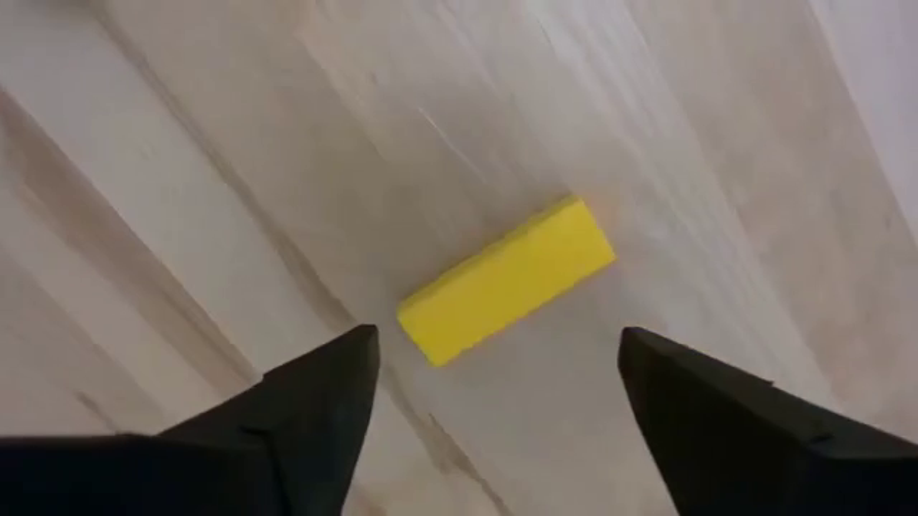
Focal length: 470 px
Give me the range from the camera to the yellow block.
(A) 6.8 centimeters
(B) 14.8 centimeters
(B)
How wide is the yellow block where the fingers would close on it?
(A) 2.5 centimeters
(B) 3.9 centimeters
(A)
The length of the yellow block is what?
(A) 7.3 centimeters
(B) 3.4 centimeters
(A)
